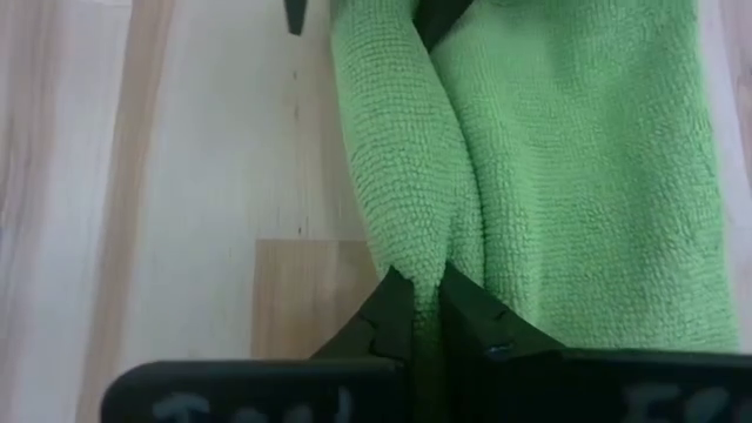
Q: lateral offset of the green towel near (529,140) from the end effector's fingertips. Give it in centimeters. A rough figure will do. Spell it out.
four centimetres right
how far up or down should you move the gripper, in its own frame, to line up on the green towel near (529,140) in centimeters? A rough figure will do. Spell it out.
four centimetres up
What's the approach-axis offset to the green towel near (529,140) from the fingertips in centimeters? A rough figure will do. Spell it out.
two centimetres
